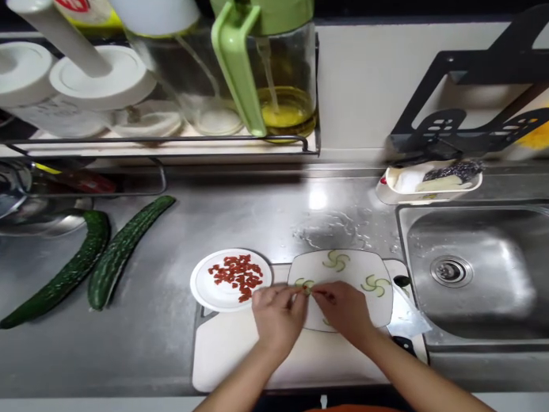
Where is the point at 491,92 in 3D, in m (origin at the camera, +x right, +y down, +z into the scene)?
(0.283, -0.197, 0.314)

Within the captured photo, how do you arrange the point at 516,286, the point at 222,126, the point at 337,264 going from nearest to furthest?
the point at 222,126, the point at 337,264, the point at 516,286

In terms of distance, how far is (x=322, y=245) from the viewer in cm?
49.1

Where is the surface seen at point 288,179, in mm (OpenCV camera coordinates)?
(36, -77, 577)

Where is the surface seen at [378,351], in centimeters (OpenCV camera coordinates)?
(13.4, 24.9, 29.1)

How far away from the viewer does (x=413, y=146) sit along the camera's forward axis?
0.370m

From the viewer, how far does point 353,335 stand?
1.047 ft

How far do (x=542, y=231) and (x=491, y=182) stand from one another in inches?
8.82

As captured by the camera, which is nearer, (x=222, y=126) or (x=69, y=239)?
(x=222, y=126)

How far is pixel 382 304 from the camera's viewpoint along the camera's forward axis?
40.0 centimetres

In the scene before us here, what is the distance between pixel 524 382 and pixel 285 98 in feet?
2.190

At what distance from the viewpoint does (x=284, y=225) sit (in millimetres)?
524

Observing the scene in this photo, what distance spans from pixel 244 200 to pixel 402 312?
1.408 feet

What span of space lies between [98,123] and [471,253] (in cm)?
83.8

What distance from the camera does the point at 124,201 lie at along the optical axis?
62.0cm

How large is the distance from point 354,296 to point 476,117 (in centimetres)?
40.1

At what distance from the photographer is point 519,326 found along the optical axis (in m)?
0.501

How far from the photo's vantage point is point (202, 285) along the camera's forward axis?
0.471m

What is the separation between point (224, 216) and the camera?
557 mm

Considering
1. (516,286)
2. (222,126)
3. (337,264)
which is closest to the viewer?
(222,126)

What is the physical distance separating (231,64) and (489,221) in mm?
759

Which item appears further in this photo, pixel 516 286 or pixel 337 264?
pixel 516 286
